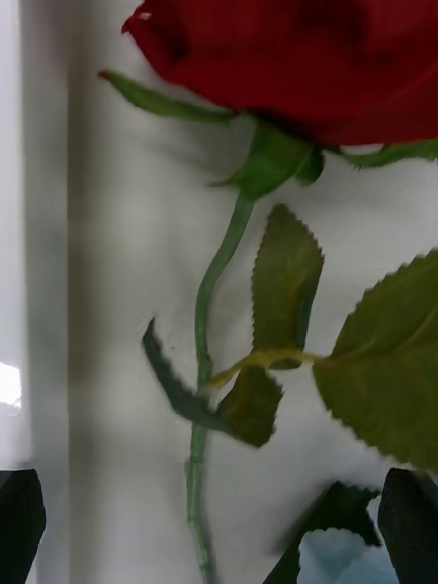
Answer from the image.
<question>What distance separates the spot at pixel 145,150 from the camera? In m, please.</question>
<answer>0.124</answer>
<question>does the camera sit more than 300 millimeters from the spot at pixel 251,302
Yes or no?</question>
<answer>no</answer>
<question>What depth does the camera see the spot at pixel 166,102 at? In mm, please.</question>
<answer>118</answer>
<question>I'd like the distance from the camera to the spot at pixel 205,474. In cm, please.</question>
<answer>16.7</answer>
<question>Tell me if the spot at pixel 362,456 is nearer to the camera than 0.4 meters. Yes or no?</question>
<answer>yes</answer>
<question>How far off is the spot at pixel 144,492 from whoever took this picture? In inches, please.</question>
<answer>6.6</answer>
